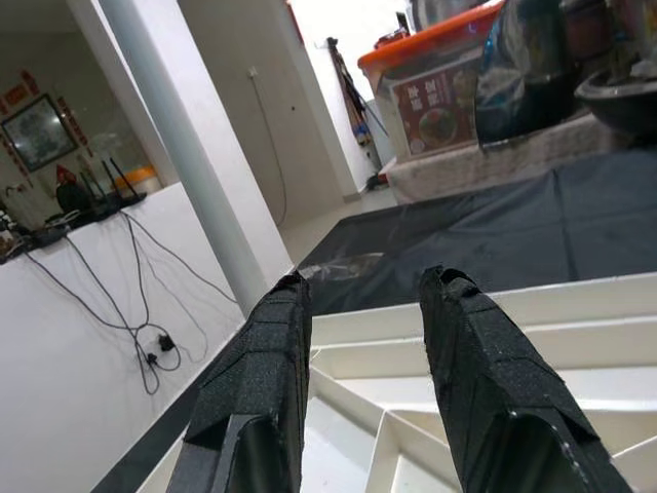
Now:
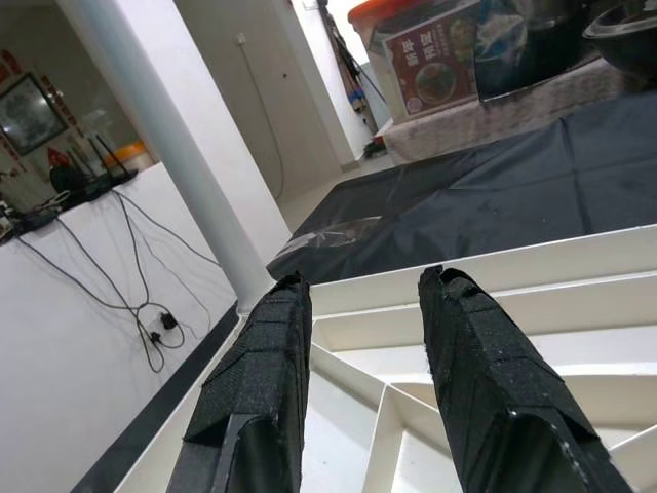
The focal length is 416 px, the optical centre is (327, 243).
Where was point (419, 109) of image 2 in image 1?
[421, 150]
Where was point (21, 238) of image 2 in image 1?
[29, 254]
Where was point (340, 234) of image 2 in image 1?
[344, 268]
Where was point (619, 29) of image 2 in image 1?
[607, 92]
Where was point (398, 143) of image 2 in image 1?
[401, 181]
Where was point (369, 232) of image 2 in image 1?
[371, 268]
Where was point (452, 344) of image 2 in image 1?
on the gripper
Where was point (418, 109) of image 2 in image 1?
[420, 150]
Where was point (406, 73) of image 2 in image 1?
[410, 116]
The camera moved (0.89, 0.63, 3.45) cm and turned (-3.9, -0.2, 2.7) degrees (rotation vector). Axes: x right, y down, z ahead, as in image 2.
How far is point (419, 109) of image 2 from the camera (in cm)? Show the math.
Same point in image 1: (421, 150)
Lens distortion: small
Corrected for the turn = (421, 150) rotated by (3.9, 0.2, -2.7) degrees = (419, 115)
Parallax in y = 115 - 109 = 6 px, too small to triangulate
Depth ≈ 104.5 cm
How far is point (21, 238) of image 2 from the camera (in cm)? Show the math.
Same point in image 1: (29, 254)
Lens distortion: small
Corrected for the turn = (29, 254) rotated by (3.9, 0.2, -2.7) degrees = (32, 240)
Parallax in x = 32 - 21 = 11 px
Pixels from centre = 32 - 327 = -295 px
Depth = (focal length * move right - pixels from centre * move ahead) / parallax = (416 * 0.89 - (-295) * 3.45) / 11 = (370.24 - (-1017.75)) / 11 = 1387.99 / 11 = 126.2 cm
